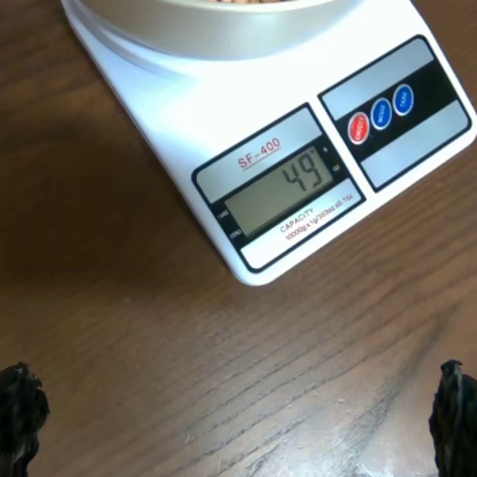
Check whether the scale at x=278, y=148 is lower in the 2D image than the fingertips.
no
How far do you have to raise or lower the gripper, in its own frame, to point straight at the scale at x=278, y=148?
2.2 cm up
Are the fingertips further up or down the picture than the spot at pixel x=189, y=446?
up
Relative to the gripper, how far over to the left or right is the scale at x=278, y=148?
1.7 cm right
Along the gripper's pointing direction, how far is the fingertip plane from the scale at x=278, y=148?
13.3 cm
